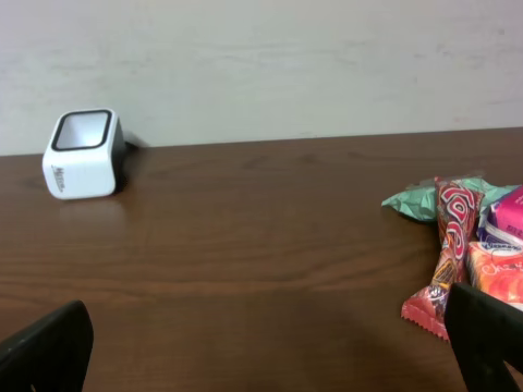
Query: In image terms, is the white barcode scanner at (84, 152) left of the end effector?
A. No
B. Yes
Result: B
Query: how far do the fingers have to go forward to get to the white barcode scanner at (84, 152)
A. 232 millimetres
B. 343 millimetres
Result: B
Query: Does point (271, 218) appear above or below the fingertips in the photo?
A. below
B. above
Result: B
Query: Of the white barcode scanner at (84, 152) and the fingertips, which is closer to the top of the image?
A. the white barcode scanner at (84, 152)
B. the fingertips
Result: A
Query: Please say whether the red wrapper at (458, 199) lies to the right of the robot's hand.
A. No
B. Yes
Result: B
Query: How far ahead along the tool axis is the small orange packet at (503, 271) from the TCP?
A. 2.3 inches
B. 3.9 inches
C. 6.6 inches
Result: C
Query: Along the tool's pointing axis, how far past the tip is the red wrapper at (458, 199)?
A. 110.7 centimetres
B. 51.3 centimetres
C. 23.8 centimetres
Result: C
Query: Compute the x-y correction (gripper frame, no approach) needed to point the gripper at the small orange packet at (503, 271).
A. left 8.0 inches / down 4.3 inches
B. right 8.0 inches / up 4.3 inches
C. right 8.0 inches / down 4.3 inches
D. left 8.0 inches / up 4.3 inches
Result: C
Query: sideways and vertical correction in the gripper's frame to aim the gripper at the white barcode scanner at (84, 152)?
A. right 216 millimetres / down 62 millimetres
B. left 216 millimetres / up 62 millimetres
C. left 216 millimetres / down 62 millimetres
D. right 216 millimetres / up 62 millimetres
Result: C
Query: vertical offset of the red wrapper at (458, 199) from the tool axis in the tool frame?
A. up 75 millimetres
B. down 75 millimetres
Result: B
